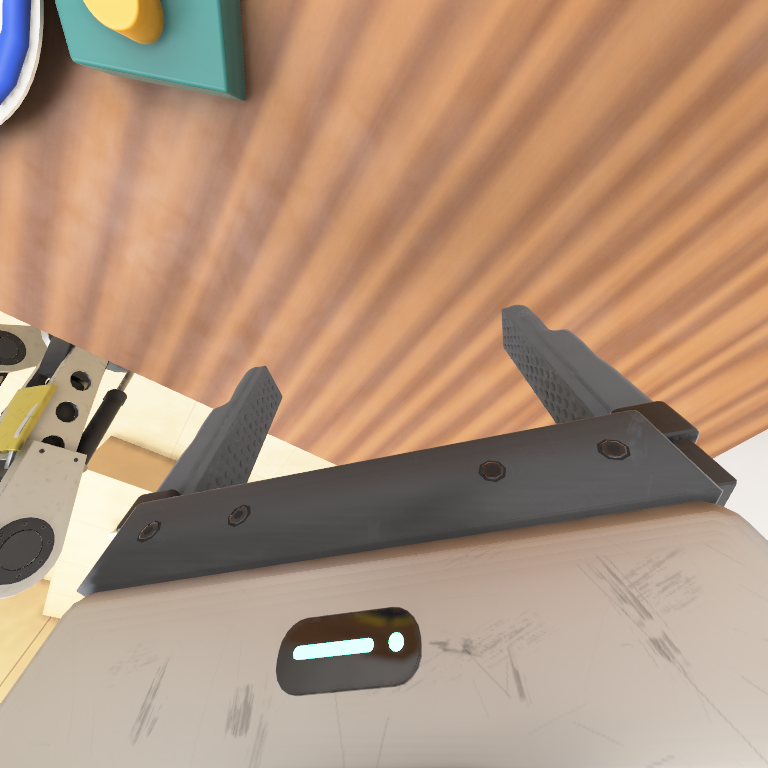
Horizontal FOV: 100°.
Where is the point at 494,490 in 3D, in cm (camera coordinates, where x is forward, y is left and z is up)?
(5.5, -1.9, -1.8)

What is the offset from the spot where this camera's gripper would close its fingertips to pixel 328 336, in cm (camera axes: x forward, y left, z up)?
(13.7, 5.0, 3.0)

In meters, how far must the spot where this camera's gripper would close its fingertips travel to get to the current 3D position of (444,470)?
0.10

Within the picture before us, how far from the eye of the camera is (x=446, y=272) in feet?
0.84

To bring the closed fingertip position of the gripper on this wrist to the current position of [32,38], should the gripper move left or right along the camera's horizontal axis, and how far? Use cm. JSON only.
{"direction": "left", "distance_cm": 18.8}

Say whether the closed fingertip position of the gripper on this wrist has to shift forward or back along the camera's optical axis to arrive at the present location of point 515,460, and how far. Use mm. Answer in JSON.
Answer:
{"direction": "back", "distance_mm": 94}

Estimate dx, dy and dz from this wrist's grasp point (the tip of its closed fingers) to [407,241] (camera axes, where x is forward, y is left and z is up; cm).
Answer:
(9.2, -1.8, 9.6)

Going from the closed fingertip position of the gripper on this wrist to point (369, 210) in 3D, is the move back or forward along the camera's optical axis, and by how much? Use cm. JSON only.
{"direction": "forward", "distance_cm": 8.0}

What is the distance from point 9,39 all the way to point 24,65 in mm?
11

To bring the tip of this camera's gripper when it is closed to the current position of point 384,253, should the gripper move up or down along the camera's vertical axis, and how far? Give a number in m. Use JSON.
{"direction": "up", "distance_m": 0.088}

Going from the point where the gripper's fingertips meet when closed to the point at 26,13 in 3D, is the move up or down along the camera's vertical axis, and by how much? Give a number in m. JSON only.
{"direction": "up", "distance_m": 0.177}

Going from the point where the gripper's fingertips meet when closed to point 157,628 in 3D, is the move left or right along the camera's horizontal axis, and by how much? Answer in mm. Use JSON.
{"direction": "left", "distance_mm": 35}

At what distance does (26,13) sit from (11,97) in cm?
4.5

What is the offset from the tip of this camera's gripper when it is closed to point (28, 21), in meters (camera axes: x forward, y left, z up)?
(0.014, 0.185, 0.176)

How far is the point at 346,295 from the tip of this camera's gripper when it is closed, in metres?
0.13

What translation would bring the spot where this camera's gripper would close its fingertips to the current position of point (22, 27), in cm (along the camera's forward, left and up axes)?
(1.4, 18.8, 17.2)

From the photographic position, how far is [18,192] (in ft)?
0.74

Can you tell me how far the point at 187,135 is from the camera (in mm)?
208

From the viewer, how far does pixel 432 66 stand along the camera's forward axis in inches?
7.47
